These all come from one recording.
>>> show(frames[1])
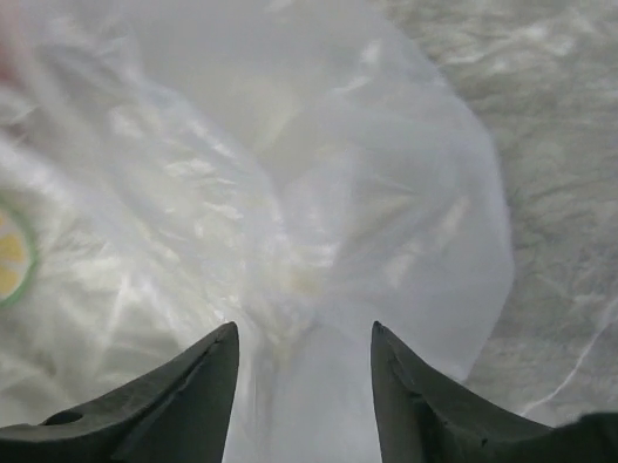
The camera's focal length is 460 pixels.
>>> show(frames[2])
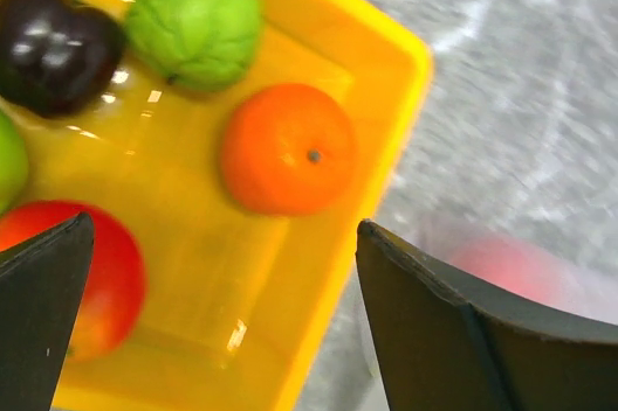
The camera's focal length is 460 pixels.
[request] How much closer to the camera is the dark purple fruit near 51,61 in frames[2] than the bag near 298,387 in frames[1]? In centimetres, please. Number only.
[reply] 5.5
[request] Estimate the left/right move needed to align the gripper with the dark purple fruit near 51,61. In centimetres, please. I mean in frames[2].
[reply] left by 7.7
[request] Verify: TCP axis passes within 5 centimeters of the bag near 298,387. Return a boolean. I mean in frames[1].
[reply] False
